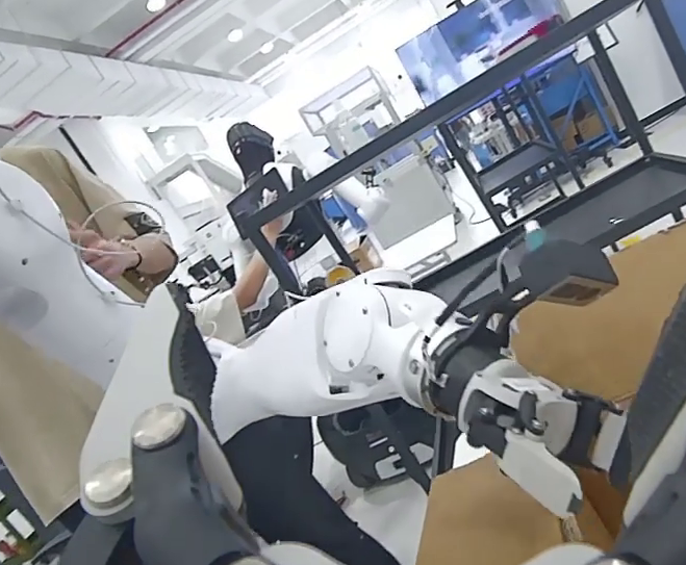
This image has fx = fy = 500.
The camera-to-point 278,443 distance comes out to 99 cm.
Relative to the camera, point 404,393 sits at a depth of 38 cm.
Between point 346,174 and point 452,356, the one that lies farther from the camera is point 346,174.
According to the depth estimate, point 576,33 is 67 cm from the camera.
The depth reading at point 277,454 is 98 cm.
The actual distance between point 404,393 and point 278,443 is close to 66 cm.
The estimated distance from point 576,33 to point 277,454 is 87 cm.
